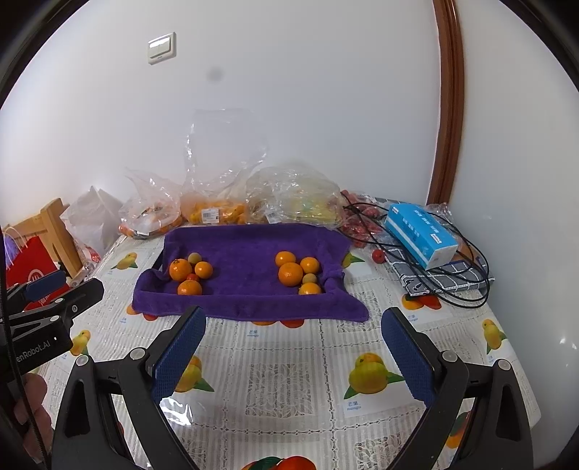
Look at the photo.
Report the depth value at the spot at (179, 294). ~306 millimeters.
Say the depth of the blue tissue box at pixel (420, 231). ~377 millimeters.
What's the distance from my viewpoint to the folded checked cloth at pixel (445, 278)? ~350 millimeters.
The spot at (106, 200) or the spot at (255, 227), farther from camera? The spot at (106, 200).
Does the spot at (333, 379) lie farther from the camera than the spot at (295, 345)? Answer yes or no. No.
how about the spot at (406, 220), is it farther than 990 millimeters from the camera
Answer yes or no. No.
